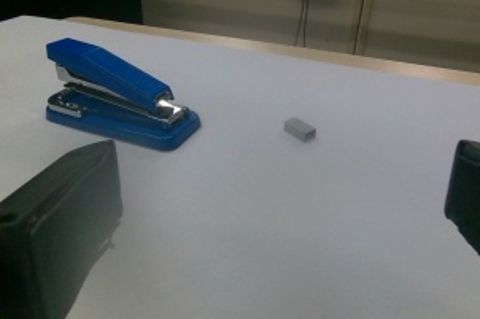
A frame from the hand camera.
Q1. Edge to edge, how wide is the blue top cover?
A1. 1.0 in

Q2. Camera distance of the blue top cover?
A2. 10.5 in

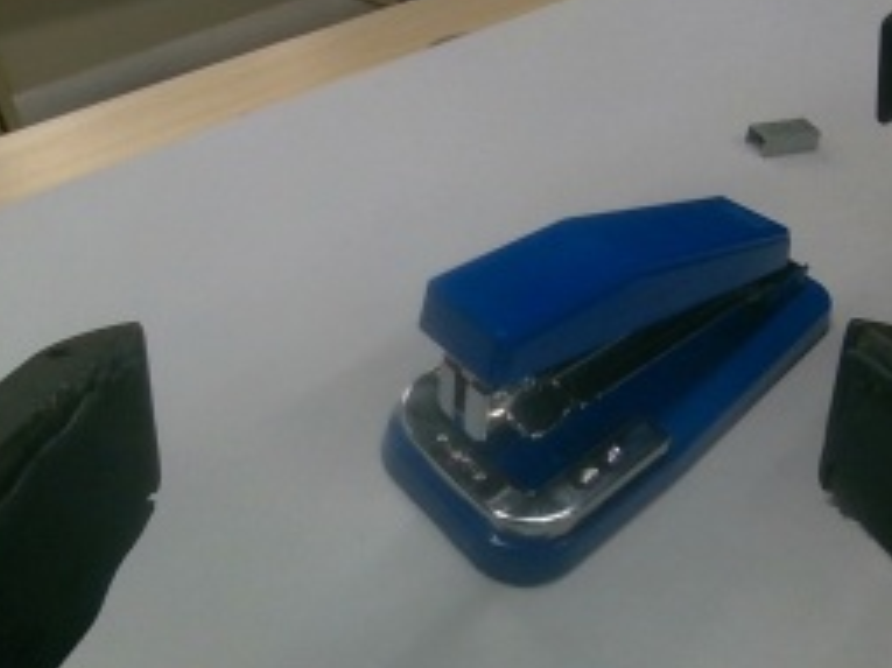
Q3. Camera distance of the blue stapler?
A3. 6.4 in

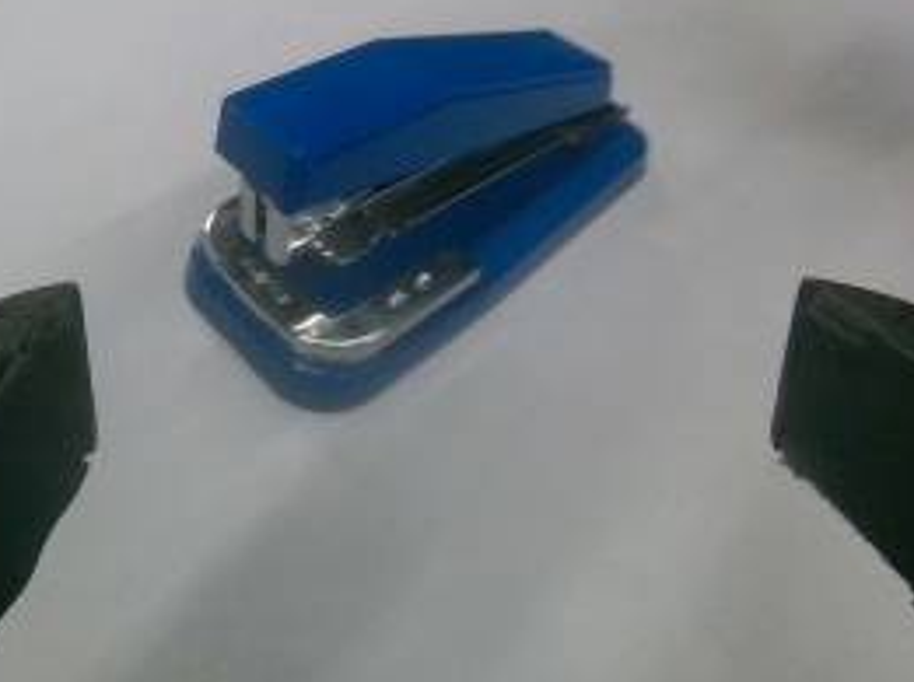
Q4. Camera distance of the blue top cover?
A4. 5.6 in

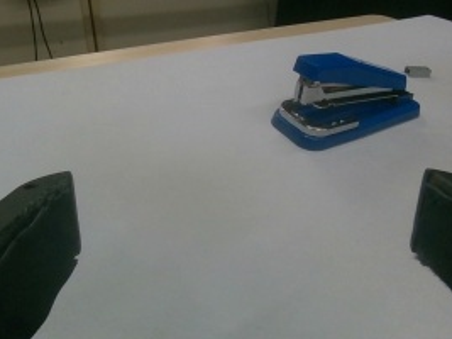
Q5. Camera distance of the blue stapler?
A5. 11.6 in

